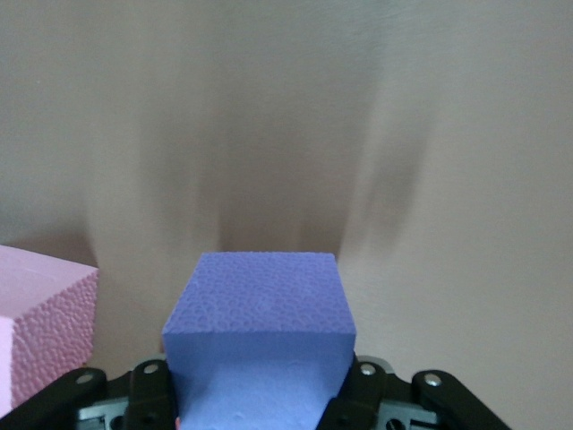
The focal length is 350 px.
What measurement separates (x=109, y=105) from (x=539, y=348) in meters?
0.271

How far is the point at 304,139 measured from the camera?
17.8 cm

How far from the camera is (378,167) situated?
0.178 metres

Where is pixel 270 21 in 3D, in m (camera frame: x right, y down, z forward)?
(-0.009, -0.095, 0.166)

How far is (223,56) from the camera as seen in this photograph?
0.562 ft

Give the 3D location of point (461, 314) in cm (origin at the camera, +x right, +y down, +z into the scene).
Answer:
(9.6, 5.4, 19.3)

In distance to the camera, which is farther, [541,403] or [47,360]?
[541,403]

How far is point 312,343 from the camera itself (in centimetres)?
10.7

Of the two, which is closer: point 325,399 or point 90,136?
point 325,399

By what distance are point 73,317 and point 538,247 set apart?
25.3cm

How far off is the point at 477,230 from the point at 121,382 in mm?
176

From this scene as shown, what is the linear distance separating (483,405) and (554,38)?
16.4cm

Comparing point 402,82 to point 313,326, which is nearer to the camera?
point 313,326

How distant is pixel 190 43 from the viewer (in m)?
0.171

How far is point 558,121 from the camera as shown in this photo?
16.7 centimetres

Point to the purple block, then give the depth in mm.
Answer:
(259,313), 114 mm

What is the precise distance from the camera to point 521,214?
0.178 metres

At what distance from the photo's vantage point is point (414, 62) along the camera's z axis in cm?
16.6
